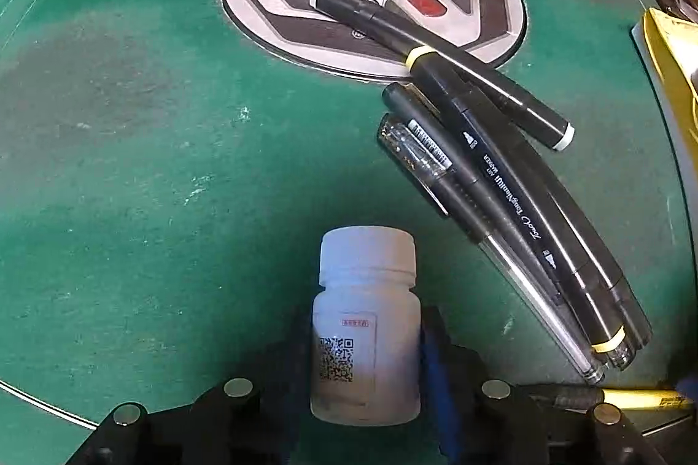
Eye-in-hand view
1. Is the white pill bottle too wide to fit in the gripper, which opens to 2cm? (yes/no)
yes
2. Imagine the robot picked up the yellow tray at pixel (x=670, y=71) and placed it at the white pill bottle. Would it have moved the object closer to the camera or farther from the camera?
closer
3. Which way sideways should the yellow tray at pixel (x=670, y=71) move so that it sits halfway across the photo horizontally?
left
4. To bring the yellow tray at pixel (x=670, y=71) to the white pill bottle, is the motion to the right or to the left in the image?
left
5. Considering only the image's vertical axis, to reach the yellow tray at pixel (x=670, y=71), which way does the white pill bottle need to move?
up
